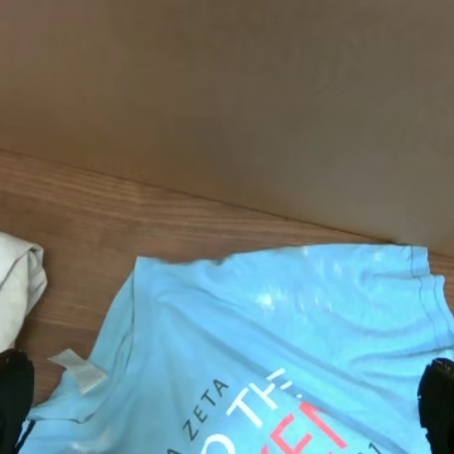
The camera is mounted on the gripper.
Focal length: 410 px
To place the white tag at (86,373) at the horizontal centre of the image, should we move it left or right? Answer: right
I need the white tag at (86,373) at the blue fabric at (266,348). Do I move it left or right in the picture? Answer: right
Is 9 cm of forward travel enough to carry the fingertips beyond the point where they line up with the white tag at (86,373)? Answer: no
